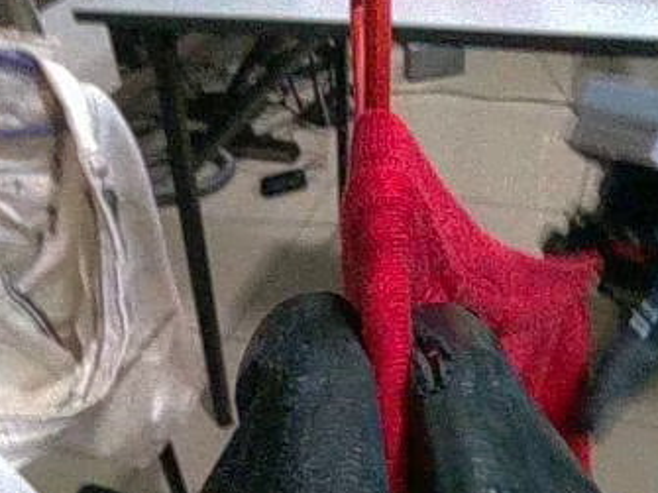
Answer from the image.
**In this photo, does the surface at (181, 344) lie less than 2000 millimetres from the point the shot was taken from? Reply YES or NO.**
YES

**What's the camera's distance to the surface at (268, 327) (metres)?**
about 0.085 metres

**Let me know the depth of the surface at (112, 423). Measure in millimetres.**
about 779 millimetres

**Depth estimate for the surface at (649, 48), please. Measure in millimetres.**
about 699 millimetres

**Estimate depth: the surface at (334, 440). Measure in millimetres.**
about 63 millimetres

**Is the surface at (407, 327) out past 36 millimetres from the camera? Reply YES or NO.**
YES

